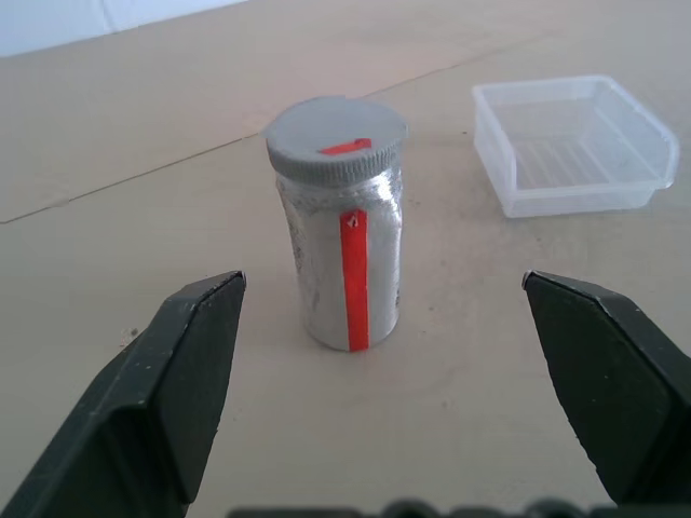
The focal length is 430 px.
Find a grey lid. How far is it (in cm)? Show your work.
Location: (317, 124)
Edge pixels: (267, 141), (402, 141)
Apparent size = 402 - 267 = 135 px
True size: about 4.6 cm
Depth = focal length * true size / apparent size = 430 * 4.6 / 135 = 14.7 cm
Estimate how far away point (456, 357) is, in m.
0.20
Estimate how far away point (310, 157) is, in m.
0.14
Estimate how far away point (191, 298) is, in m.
0.08
